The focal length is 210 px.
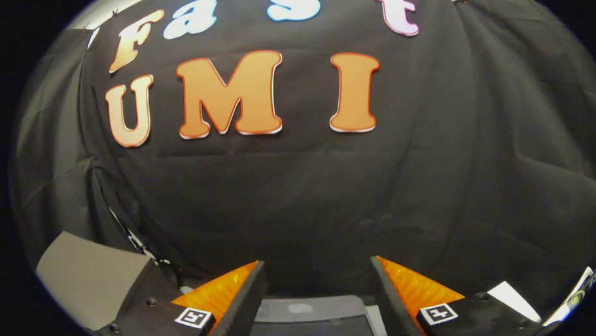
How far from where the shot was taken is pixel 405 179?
30.55 inches

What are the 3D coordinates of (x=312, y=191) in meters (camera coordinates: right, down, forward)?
(0.052, 0.100, 0.774)

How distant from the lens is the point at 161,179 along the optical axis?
73.9 cm

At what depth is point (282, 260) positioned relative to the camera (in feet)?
2.89

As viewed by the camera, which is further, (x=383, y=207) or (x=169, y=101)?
(x=383, y=207)

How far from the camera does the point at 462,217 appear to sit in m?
0.73

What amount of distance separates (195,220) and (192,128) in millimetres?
441

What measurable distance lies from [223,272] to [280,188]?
2.119 ft

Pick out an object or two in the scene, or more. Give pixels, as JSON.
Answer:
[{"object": "small square black-and-white marker", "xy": [193, 317]}, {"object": "grey box-like block", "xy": [87, 276]}]

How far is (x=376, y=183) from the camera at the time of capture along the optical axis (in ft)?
2.54

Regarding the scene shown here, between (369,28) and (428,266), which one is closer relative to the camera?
(369,28)

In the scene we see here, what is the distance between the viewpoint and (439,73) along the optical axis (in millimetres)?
625

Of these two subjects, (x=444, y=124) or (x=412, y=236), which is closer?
(x=444, y=124)

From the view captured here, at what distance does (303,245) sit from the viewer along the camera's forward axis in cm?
85.6

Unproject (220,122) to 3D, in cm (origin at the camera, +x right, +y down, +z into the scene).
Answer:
(-26.7, -18.0, 67.5)

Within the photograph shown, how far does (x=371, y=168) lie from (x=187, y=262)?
1.08 m

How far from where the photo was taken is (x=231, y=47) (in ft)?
1.94

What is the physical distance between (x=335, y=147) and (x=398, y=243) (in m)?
0.64
